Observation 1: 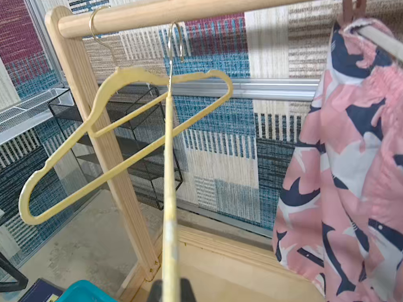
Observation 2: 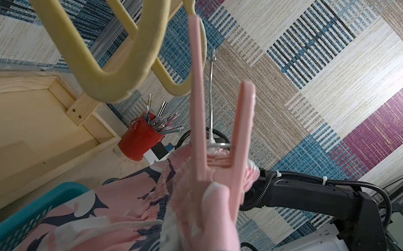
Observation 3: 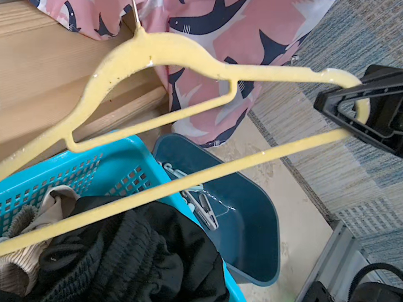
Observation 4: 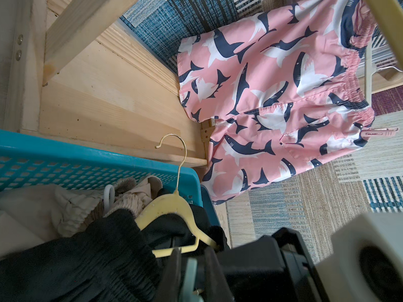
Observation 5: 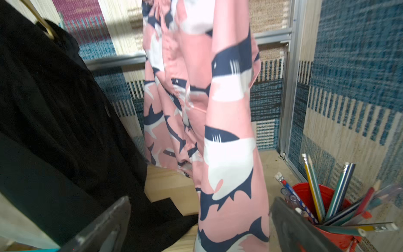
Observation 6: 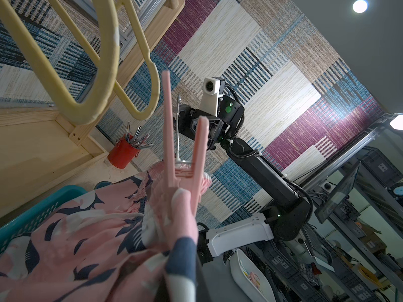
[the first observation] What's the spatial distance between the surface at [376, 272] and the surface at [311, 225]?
approx 19.1 centimetres
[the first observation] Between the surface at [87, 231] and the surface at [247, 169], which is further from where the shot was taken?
I'd go with the surface at [87, 231].
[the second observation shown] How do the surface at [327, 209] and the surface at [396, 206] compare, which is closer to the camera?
The surface at [327, 209] is closer to the camera.
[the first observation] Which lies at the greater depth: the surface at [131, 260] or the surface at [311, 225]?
The surface at [131, 260], I'd say.
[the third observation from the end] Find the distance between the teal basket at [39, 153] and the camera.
13.0 centimetres.
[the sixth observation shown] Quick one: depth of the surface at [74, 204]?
Depth: 26.0 centimetres.
